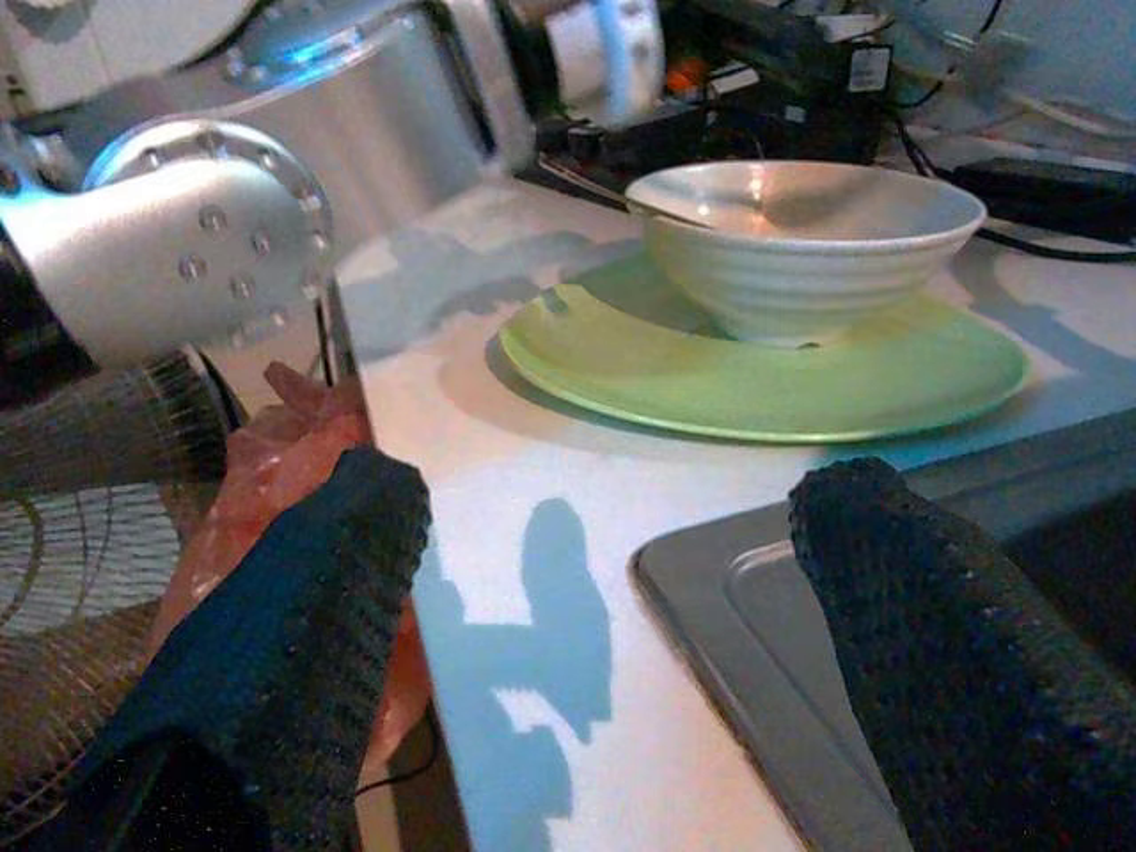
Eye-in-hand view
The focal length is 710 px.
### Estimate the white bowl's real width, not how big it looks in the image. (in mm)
125 millimetres.

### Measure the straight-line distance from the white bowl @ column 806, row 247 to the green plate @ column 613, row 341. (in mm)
108 millimetres.

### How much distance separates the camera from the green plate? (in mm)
350 millimetres.

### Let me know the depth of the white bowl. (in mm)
271 millimetres.

